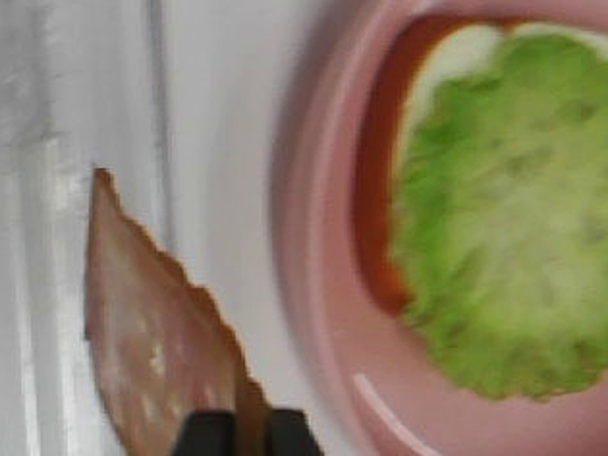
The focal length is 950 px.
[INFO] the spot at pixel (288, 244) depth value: 29.0 centimeters
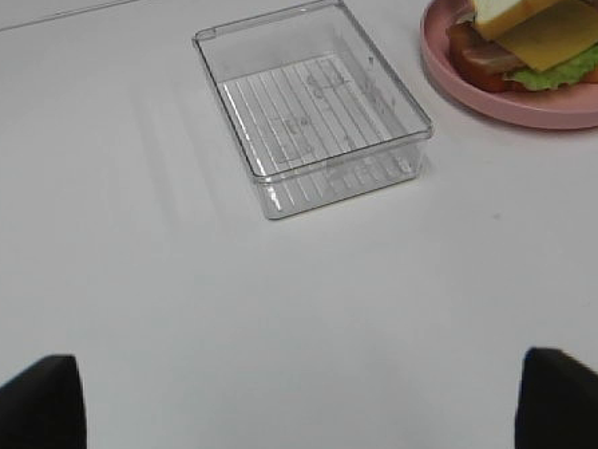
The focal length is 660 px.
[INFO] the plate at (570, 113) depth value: 49.6 centimeters
